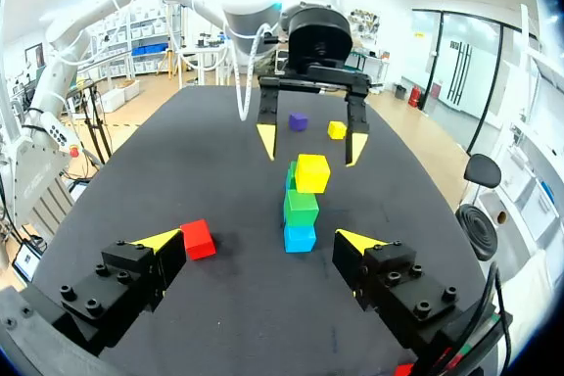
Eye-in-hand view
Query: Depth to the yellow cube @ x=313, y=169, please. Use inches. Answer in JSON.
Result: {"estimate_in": 8.1}
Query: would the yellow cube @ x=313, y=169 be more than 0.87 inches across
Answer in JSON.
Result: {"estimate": true}
